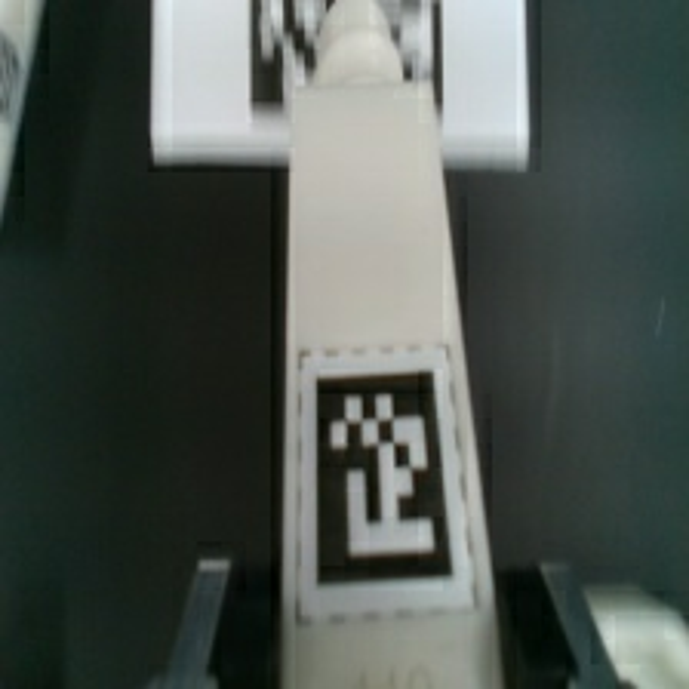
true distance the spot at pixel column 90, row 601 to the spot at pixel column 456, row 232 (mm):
226
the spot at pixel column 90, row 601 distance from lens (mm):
250
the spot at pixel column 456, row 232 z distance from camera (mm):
280
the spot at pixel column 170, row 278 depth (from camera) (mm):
261
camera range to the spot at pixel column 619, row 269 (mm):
288
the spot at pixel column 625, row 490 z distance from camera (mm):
282
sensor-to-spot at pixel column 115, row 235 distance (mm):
258
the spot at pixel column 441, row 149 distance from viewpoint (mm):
281
